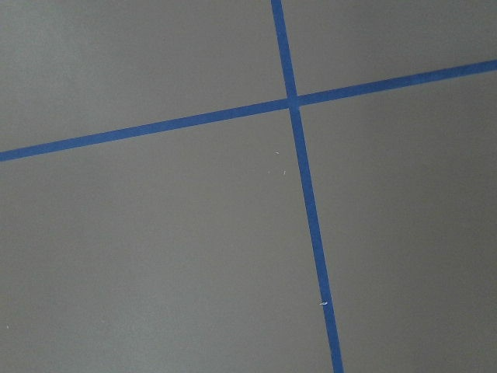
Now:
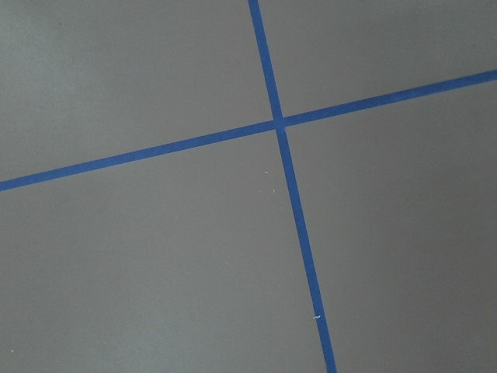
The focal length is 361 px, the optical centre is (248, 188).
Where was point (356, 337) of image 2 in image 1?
[362, 326]
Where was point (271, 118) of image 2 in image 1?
[285, 96]
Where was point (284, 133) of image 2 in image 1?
[298, 112]
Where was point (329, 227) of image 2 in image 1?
[341, 212]
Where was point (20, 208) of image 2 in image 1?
[18, 181]
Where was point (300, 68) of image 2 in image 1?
[317, 45]
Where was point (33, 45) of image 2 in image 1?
[35, 9]
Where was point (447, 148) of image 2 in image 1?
[467, 134]
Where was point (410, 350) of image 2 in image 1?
[417, 341]
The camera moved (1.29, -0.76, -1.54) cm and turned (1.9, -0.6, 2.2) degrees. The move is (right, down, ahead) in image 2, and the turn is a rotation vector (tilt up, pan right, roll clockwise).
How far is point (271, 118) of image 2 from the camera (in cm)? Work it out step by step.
Match in image 1: (285, 96)
Lens distortion: small
Without the rotation = (285, 96) rotated by (-1.9, 0.6, -2.2) degrees = (285, 107)
Shift in x = 285 − 271 = 14 px
Pixels from centre = 285 − 248 = 37 px
Depth = (focal length × move right − pixels from centre × move ahead) ÷ shift = (361 × 1.29 − 37 × (-1.54)) ÷ 14 = (465.69 − (-56.98)) ÷ 14 = 522.67 ÷ 14 = 37.3 cm
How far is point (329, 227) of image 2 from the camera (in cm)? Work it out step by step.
Match in image 1: (341, 212)
Lens distortion: small
Without the rotation = (341, 212) rotated by (-1.9, 0.6, -2.2) degrees = (346, 220)
Shift in x = 346 − 329 = 17 px
Pixels from centre = 346 − 248 = 98 px
Depth = (focal length × move right − pixels from centre × move ahead) ÷ shift = (361 × 1.29 − 98 × (-1.54)) ÷ 17 = (465.69 − (-150.92)) ÷ 17 = 616.61 ÷ 17 = 36.3 cm
